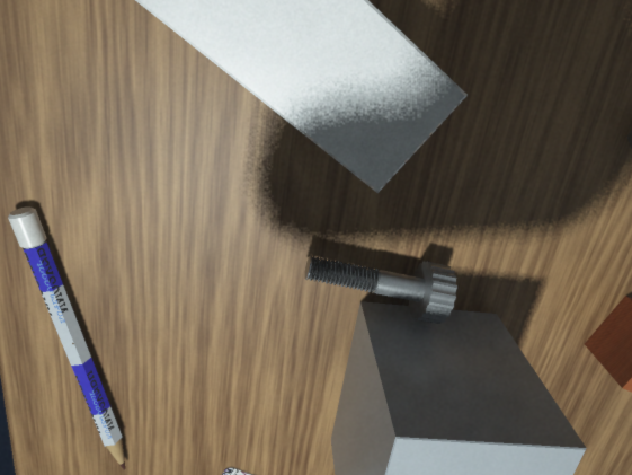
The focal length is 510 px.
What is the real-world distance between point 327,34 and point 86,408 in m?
0.202

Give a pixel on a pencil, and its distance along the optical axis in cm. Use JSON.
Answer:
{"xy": [67, 325], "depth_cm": 20.7}

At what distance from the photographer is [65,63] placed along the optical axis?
6.76 inches

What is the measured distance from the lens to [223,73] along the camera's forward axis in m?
0.177

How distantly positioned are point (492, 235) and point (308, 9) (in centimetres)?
12.4

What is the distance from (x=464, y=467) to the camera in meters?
0.162

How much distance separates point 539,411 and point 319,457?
0.413 ft

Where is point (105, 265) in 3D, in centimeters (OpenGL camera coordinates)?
(-8.5, -1.1, -20.6)

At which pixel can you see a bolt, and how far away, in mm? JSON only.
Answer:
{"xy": [420, 289], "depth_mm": 202}

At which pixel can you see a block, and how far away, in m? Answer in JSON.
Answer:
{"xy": [446, 415], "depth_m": 0.166}

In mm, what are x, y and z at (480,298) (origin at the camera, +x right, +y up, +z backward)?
(72, -27, -225)

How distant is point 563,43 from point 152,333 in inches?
7.76

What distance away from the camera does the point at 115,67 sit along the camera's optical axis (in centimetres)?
17.3

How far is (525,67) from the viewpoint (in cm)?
18.2

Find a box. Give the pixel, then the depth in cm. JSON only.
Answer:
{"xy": [305, 53], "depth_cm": 13.6}

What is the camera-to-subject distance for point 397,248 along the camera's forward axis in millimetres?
211

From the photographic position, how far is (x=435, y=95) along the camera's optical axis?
14.3 cm

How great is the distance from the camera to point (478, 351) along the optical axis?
0.658ft
